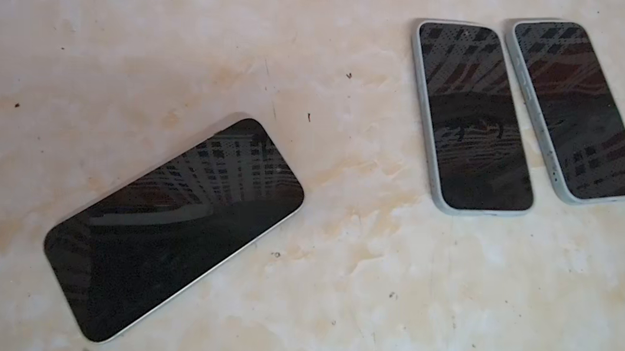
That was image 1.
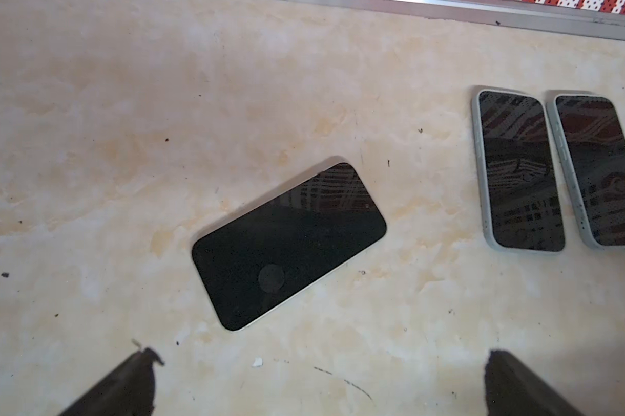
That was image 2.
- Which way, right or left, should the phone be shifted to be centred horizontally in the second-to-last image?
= left
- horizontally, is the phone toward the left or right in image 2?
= right
